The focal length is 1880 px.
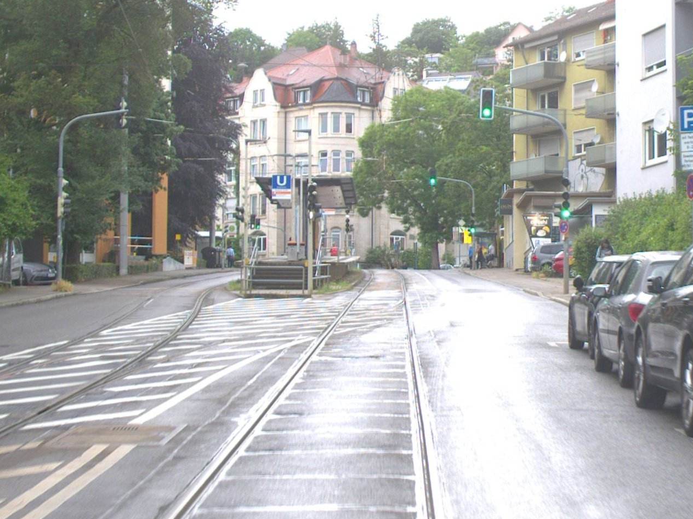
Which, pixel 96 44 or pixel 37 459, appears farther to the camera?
pixel 96 44

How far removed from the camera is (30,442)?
14.7 m

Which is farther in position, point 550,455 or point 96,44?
point 96,44

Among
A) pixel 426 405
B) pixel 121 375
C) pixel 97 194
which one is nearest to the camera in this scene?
pixel 426 405

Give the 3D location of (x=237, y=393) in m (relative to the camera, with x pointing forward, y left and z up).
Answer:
(19.24, 1.12, -1.36)

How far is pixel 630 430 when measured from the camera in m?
15.9

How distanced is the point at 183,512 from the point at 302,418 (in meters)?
5.80

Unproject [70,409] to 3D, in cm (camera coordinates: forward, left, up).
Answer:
(1771, 258, -140)

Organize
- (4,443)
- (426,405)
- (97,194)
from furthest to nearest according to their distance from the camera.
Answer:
1. (97,194)
2. (426,405)
3. (4,443)

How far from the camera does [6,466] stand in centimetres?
1313

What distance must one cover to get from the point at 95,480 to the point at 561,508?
3.22m

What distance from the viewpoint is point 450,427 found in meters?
15.8

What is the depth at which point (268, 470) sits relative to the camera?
12.9 metres

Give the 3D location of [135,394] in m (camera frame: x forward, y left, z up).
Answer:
(19.18, 2.14, -1.37)

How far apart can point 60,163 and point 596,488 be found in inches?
2476

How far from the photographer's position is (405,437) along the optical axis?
15.0 meters

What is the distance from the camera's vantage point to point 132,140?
74.9 meters

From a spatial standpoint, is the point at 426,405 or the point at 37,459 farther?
the point at 426,405

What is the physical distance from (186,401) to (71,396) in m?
1.45

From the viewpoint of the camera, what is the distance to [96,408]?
17.7 m

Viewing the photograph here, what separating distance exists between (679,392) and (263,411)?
3917 mm

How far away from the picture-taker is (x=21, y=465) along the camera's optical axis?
43.5 feet

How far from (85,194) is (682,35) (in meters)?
26.0
